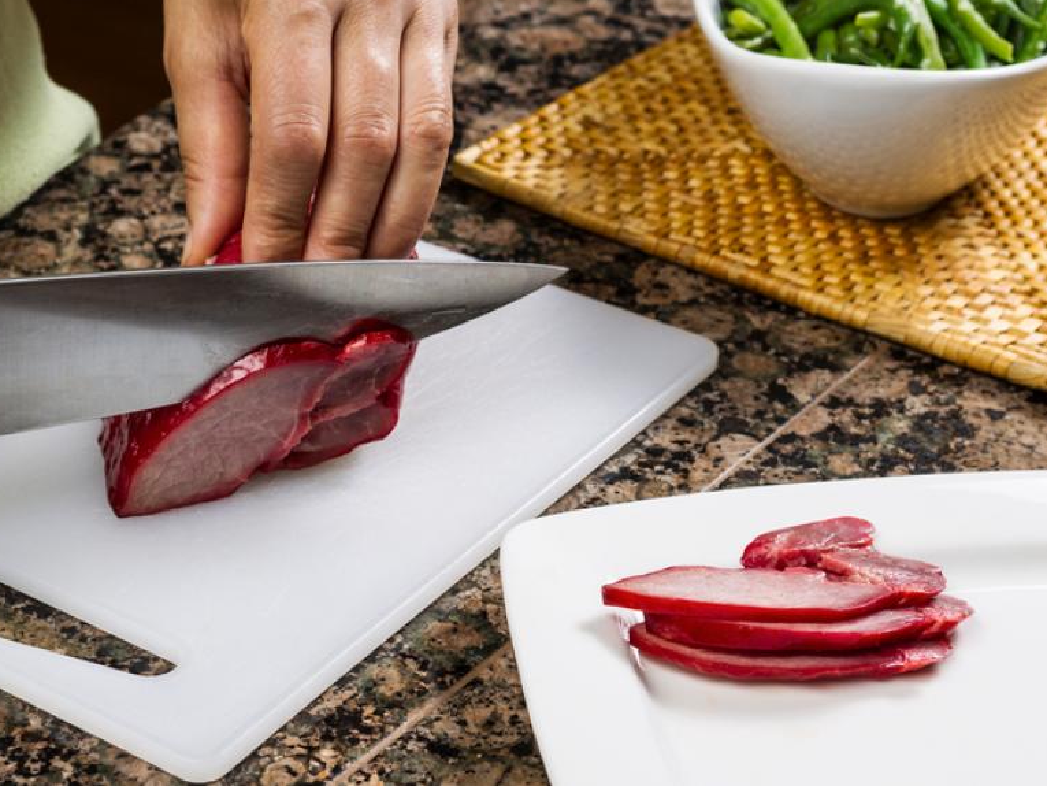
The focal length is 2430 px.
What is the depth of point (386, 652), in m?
0.623
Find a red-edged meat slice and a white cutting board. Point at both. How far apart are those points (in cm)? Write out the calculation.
Red-edged meat slice: pixel (791, 663), depth ≈ 57.9 cm
White cutting board: pixel (253, 545), depth ≈ 65.7 cm
Difference in the image plane ≈ 12.9 cm
Depth difference = 65.7 - 57.9 = 7.8 cm
Straight-line distance = √(difference in the image plane² + depth difference²) = √(12.9² + 7.8²) = 15.1 cm
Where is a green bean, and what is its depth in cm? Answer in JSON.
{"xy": [919, 14], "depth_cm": 76.7}
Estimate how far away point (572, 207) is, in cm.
79.4
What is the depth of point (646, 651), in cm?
58.7
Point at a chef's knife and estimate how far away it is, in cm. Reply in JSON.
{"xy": [86, 338], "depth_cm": 65.9}
